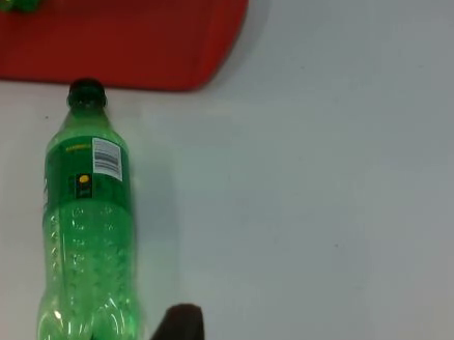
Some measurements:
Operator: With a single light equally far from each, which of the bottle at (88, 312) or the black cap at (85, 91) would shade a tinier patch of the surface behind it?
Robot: the black cap
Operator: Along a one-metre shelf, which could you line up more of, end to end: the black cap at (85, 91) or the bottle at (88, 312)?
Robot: the black cap
